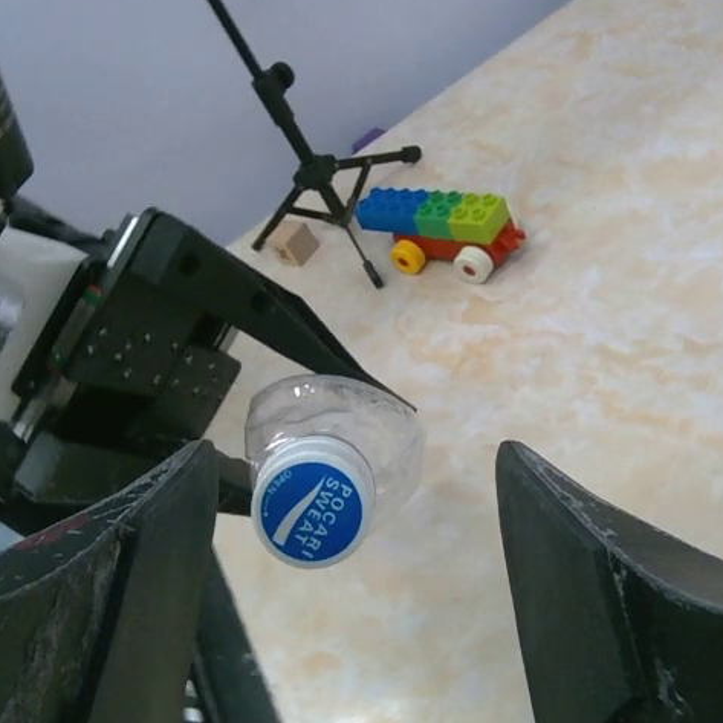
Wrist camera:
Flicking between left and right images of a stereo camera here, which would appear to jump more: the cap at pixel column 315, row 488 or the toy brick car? the cap
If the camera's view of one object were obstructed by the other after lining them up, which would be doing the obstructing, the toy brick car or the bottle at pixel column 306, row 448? the bottle
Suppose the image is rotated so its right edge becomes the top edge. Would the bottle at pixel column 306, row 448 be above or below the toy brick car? below
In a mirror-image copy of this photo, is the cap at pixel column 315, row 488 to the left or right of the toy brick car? right
